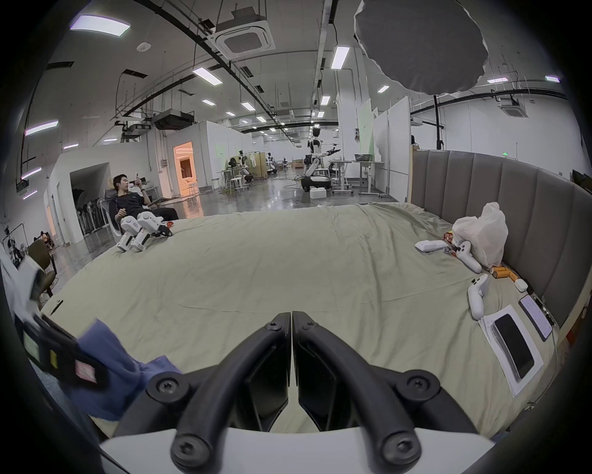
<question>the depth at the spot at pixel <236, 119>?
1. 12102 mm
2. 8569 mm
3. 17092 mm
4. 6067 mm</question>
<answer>4.</answer>
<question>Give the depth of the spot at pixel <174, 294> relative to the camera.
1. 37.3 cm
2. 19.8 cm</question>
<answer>1.</answer>
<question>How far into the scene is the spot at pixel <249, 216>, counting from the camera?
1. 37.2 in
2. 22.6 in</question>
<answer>1.</answer>
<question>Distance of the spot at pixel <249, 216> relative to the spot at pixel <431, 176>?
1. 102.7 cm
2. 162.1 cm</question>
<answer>1.</answer>
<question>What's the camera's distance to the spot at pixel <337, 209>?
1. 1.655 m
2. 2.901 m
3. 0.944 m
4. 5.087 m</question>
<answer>3.</answer>
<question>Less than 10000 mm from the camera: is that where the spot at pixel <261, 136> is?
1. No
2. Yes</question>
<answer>2.</answer>
